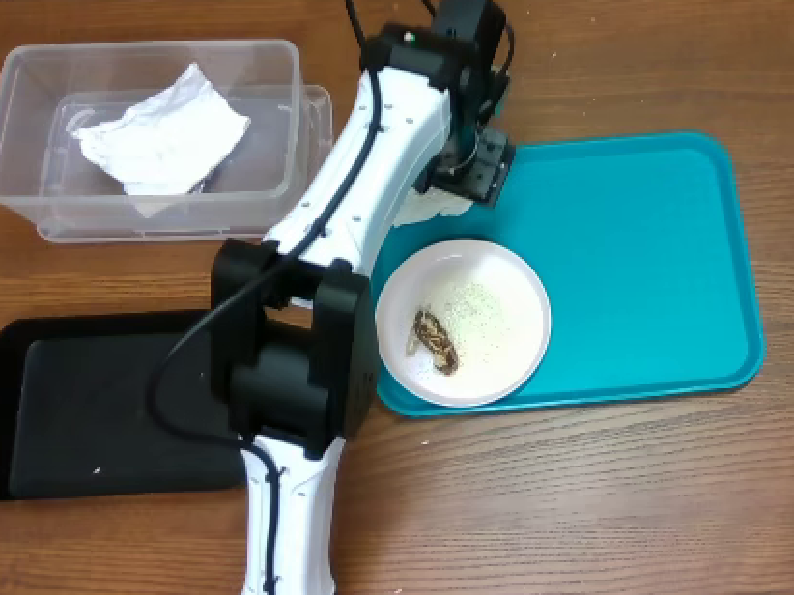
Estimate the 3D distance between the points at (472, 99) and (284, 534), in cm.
34.2
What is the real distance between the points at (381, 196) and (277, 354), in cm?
11.9
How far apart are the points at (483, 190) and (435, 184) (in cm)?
4.9
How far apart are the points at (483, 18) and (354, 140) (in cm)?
20.4
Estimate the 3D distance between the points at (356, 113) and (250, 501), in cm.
27.6
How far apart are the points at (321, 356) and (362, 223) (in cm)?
8.6
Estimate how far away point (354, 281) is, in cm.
51.5
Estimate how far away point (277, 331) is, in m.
0.56
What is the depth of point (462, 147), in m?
0.76
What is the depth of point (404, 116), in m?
0.60
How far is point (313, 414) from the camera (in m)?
0.55
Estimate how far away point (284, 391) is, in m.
0.55
